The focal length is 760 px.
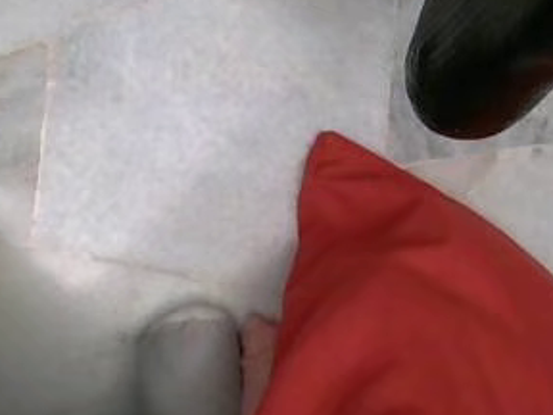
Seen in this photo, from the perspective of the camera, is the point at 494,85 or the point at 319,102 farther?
the point at 319,102

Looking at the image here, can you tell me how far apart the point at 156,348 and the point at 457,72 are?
21.80 inches

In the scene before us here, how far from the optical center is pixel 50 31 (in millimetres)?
587

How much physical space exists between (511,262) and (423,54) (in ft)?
1.801

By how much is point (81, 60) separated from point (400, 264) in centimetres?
29.5

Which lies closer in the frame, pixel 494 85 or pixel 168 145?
pixel 494 85

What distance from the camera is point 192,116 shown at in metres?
0.627

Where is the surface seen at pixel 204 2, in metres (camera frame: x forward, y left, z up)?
(0.613, 0.060, 0.168)

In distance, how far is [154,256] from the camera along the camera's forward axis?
25.23 inches

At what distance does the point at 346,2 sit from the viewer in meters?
0.643

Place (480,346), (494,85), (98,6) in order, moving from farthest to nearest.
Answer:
1. (98,6)
2. (480,346)
3. (494,85)

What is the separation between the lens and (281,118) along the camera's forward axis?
645 millimetres

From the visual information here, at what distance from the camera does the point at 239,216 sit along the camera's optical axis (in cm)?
65.1

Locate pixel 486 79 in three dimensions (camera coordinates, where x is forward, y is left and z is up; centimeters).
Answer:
(8.8, -2.3, 1.4)

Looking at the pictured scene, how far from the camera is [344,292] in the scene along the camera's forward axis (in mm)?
528

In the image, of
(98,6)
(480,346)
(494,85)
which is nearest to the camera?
(494,85)

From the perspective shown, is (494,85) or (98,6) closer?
(494,85)

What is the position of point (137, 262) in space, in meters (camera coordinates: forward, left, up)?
(0.638, 0.119, -0.046)

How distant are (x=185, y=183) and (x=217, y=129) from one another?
0.173 ft

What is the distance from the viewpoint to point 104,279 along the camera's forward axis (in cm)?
63.4

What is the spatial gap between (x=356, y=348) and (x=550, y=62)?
43.0cm

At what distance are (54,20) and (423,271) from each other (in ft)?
1.118

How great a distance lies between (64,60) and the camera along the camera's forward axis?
59.4cm
